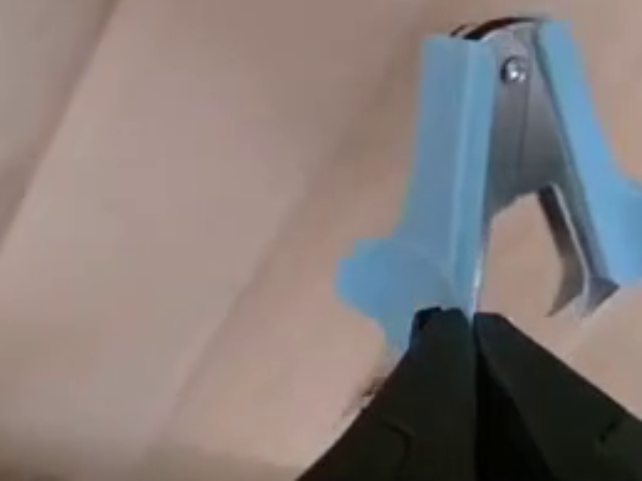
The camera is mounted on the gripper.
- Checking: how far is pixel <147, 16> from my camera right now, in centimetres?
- Depth: 12.4 cm.
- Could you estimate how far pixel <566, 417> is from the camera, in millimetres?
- That's 72 mm.
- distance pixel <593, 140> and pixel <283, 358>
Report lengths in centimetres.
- I'd say 8.1 cm.
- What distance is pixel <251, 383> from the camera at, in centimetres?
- About 17.2 cm from the camera.
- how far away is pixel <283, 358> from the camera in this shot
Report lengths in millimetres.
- Its depth is about 171 mm.
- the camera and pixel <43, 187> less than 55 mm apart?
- no
